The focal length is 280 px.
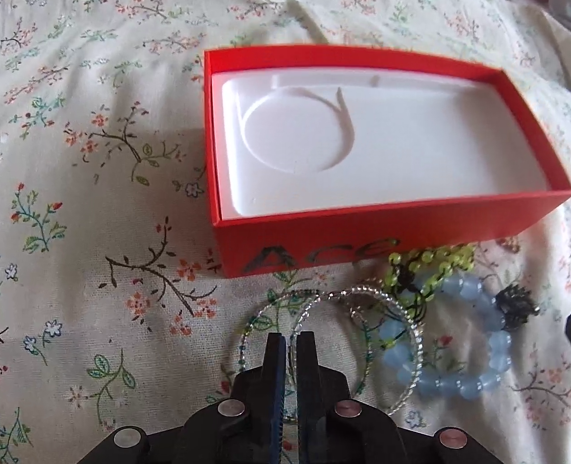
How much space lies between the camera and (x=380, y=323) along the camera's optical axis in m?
0.147

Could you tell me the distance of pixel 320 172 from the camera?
0.138 m

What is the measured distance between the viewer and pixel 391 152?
145 mm

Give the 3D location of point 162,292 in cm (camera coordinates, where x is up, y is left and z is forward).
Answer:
(-2.6, 5.4, 13.7)

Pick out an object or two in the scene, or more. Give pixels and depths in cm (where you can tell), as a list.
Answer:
- yellow-green bead bracelet (429, 263)
- open red box (384, 227): 12.3 cm
- blue bead bracelet (488, 375)
- silver twisted bangle (411, 331)

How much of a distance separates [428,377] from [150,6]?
15.34 inches

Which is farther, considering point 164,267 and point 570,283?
point 570,283

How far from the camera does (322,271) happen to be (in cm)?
15.6

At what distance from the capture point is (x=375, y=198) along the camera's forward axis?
0.437 ft

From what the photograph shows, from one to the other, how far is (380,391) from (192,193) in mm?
132

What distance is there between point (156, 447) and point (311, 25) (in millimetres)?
302

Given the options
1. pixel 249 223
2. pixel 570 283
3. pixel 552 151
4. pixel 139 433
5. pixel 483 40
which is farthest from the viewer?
pixel 483 40

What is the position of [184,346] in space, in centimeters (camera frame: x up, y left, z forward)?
(-4.8, 4.3, 13.0)

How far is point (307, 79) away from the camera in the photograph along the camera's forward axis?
0.509 ft

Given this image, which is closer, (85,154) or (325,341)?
(325,341)

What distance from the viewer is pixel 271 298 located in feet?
0.481

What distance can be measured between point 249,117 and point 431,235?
0.327 ft

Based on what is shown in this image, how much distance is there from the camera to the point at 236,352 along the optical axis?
0.134m
